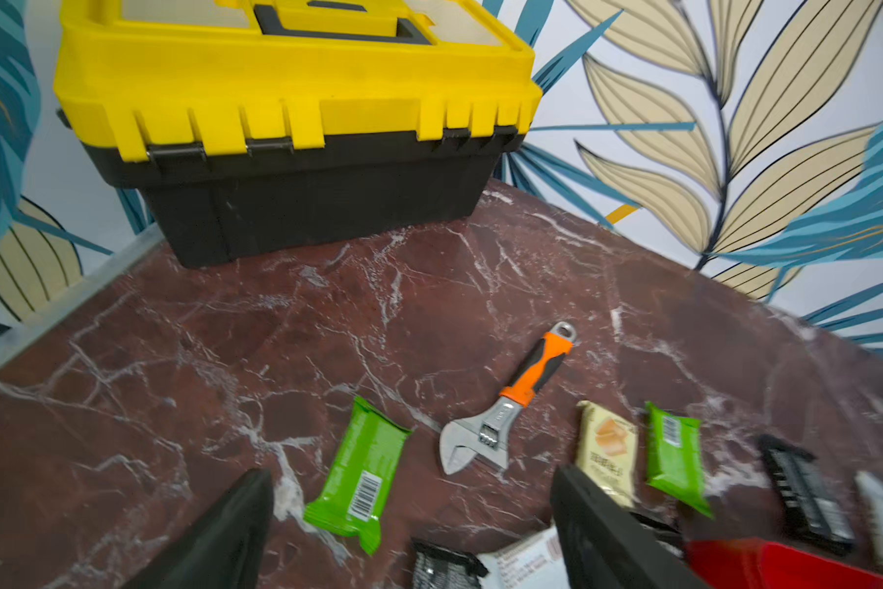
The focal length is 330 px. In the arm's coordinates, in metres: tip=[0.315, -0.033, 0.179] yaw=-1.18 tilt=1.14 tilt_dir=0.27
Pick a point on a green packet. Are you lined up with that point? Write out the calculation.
Green packet: at (359, 480)
Where the gripper would land, going straight down: (347, 527)
Offset right in the picture ≈ 0.005 m
Offset up in the picture ≈ 0.026 m
Picture right, in the arm's axes = (cos(yaw), sin(yaw)) = (cos(-1.18), sin(-1.18)) = (0.381, -0.925)
Picture up, in the arm's axes = (-sin(yaw), cos(yaw)) = (0.925, 0.381)
Move = offset right × picture right + offset up × picture up = 0.005 × (0.381, -0.925) + 0.026 × (0.925, 0.381) = (0.026, 0.005) m
Target = tip + move = (0.315, -0.033) + (0.026, 0.005) = (0.341, -0.028) m
Distance to move = √(0.026² + 0.005²) = 0.026 m
Lined up (within 0.02 m)? 0.026 ≥ 0.02, so no
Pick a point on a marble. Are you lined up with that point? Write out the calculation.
Marble: at (298, 331)
Where the gripper would land, going straight down: (347, 527)
Offset right in the picture ≈ -0.059 m
Offset up in the picture ≈ 0.139 m
Picture right, in the arm's axes = (cos(yaw), sin(yaw)) = (cos(-1.18), sin(-1.18)) = (0.381, -0.925)
Picture up, in the arm's axes = (-sin(yaw), cos(yaw)) = (0.925, 0.381)
Move = offset right × picture right + offset up × picture up = -0.059 × (0.381, -0.925) + 0.139 × (0.925, 0.381) = (0.106, 0.108) m
Target = tip + move = (0.315, -0.033) + (0.106, 0.108) = (0.421, 0.075) m
Distance to move = √(0.106² + 0.108²) = 0.151 m
Lined up (within 0.02 m)? 0.151 ≥ 0.02, so no
